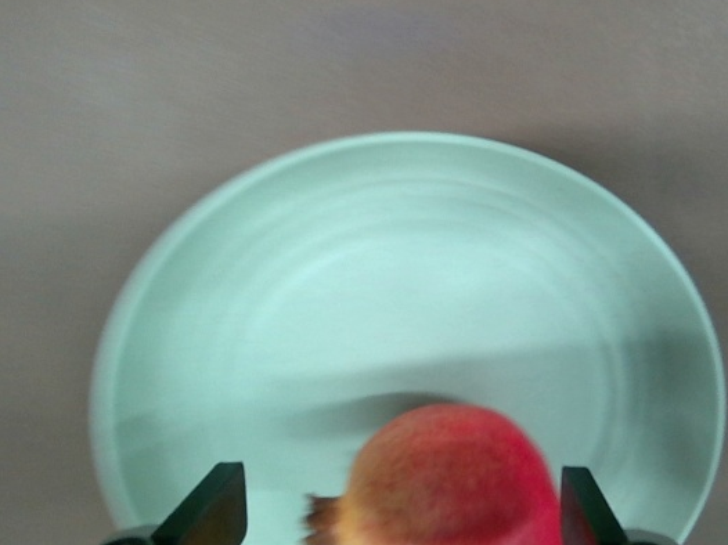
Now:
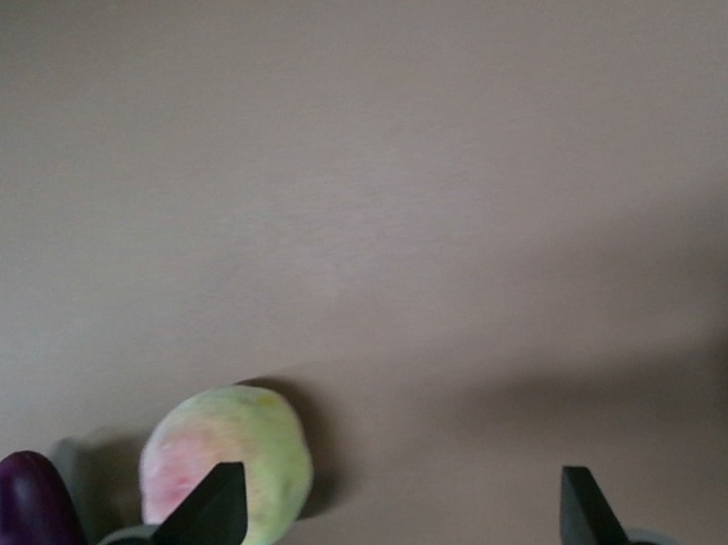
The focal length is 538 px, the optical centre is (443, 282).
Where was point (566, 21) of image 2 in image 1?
out of view
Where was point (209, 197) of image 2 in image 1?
out of view
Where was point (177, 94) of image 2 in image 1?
out of view
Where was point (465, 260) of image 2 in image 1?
out of view
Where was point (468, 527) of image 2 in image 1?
out of view
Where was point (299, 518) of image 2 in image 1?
out of view
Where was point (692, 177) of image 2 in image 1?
[46, 221]
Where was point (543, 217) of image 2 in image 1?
out of view
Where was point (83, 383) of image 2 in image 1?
out of view
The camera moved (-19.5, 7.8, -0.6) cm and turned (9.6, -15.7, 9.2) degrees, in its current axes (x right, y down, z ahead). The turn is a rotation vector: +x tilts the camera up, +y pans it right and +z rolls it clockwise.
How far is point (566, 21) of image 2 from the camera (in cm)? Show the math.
In image 1: out of view, so can't triangulate
Estimated depth ≈ 23.6 cm
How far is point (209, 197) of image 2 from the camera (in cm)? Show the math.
In image 1: out of view, so can't triangulate
Estimated depth ≈ 27.9 cm
